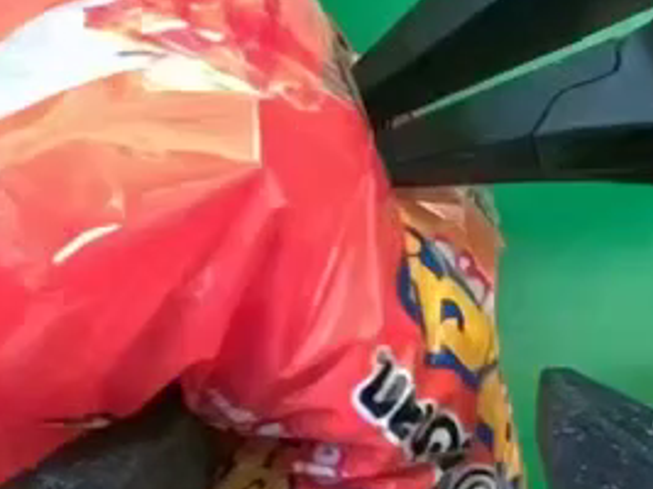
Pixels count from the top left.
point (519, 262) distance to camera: 20.9cm.
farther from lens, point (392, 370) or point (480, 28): Point (480, 28).
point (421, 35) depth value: 15.0cm.
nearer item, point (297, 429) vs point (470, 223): Point (297, 429).
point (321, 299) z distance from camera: 10.4cm.
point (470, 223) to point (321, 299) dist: 5.3cm.
